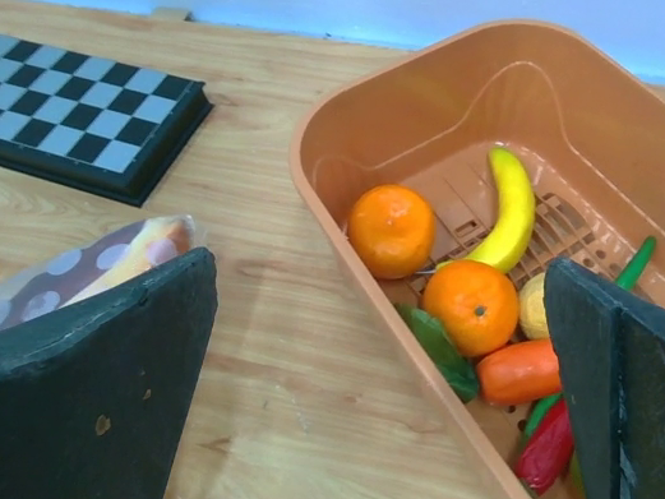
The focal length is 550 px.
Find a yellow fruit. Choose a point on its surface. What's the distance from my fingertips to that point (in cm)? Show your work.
Where the fingertips would meet: pixel (378, 265), depth ≈ 14.9 cm
Yellow fruit: pixel (531, 294), depth ≈ 43.3 cm
Forward = object depth − fingertip depth = 43.3 − 14.9 = 28.4 cm
Right of the fingertips ≈ 11.0 cm
Down from the fingertips ≈ 5.8 cm
Straight-line distance = √(forward² + right² + down²) = √(28.4² + 11.0² + 5.8²) = 31.0 cm
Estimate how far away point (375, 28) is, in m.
0.73
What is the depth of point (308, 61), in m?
0.70
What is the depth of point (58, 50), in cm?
66.5
